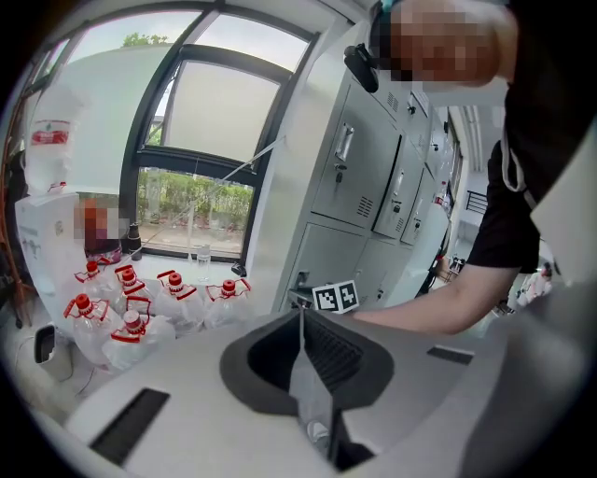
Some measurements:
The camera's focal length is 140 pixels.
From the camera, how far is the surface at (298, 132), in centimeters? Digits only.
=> 46.9
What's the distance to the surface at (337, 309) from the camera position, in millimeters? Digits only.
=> 285
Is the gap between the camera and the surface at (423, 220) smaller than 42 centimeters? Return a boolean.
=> False
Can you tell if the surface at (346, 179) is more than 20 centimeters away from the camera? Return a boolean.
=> True
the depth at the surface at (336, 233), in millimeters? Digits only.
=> 446
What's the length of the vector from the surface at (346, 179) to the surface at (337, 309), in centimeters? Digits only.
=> 35.1
